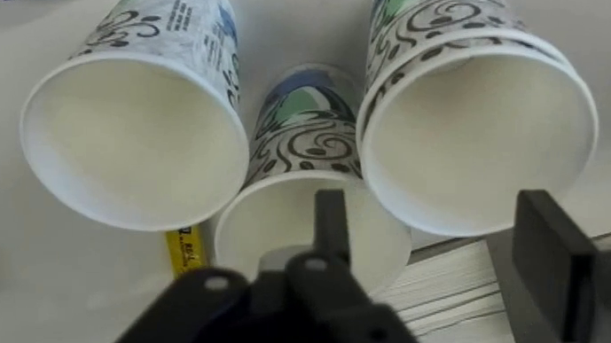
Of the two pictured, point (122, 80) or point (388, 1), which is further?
point (388, 1)

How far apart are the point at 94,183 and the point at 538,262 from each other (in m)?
0.20

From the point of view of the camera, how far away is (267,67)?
0.37 meters

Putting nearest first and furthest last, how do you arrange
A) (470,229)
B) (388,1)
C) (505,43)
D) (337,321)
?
(337,321)
(505,43)
(470,229)
(388,1)

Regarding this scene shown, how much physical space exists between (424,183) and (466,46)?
2.82 inches

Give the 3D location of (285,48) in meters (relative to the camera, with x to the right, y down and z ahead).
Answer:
(-0.011, -0.069, 0.360)

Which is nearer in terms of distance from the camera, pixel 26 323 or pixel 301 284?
pixel 301 284

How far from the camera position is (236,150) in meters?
0.26

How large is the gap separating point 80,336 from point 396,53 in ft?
1.28

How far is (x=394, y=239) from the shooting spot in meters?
0.30

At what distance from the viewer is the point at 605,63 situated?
1.206 feet

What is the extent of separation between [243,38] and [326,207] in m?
0.22

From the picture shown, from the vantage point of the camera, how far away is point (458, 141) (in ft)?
0.94

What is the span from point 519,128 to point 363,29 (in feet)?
0.38

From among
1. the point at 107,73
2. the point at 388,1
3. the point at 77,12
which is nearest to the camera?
the point at 107,73

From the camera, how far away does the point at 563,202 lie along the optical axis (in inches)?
17.27

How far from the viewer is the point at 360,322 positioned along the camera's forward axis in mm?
101

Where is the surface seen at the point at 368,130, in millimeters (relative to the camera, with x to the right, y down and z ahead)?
(24, -15, 243)

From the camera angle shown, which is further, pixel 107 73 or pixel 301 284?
pixel 107 73

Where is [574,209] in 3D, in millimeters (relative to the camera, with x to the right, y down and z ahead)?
(184, 26, 443)

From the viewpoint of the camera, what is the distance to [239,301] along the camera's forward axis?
116 millimetres

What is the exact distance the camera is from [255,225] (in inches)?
11.74

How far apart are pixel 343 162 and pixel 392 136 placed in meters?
0.03
